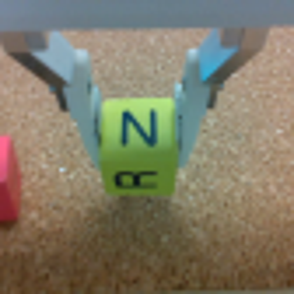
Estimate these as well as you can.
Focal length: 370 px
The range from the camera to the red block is 19.6 centimetres.
